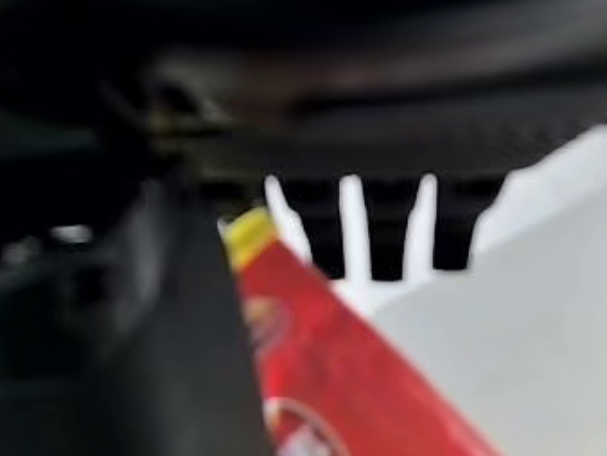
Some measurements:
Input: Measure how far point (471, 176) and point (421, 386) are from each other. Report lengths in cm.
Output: About 5.1 cm.
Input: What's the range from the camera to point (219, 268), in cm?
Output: About 7.6 cm.
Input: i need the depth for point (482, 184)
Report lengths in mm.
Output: About 101 mm.
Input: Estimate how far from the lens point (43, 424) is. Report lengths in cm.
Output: About 6.3 cm.
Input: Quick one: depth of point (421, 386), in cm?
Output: About 11.6 cm.
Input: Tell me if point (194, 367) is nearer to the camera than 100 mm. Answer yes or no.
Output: Yes.
